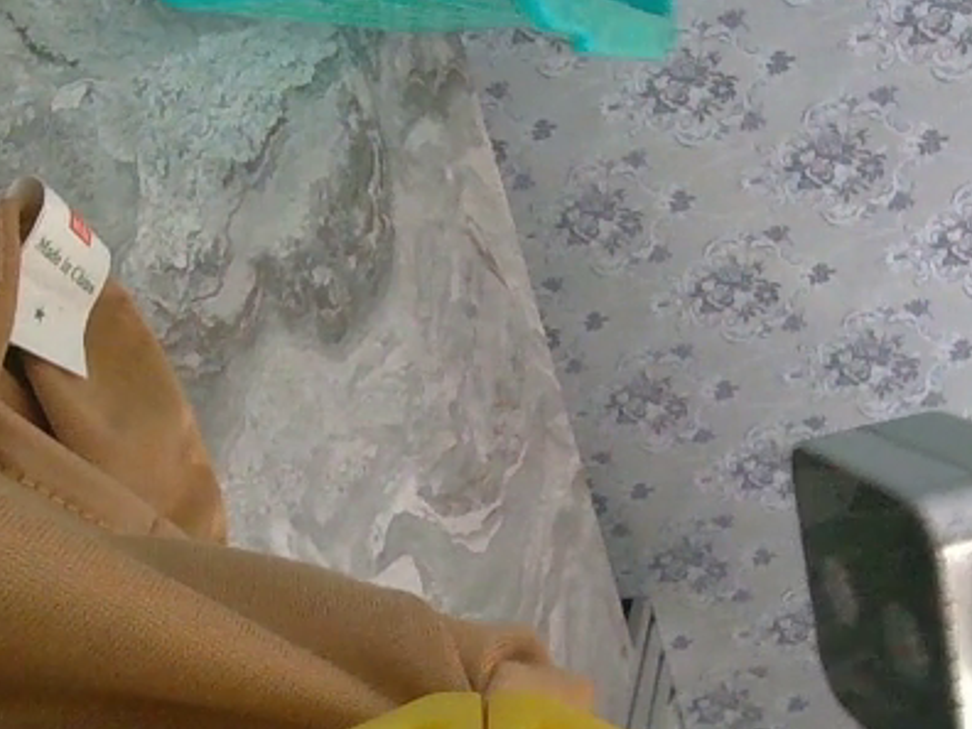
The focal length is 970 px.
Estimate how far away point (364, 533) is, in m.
0.305
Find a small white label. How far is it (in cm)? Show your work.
Pixel: (67, 263)
Edge pixels: (44, 358), (76, 212)
Size in pixels = √((76 - 44)² + (358 - 212)²) = 149 px
Actual size ≈ 2.9 cm
Depth = focal length × actual size / size in pixels = 970 × 2.9 / 149 = 18.9 cm
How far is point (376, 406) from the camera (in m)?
0.328
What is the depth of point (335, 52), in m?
0.341
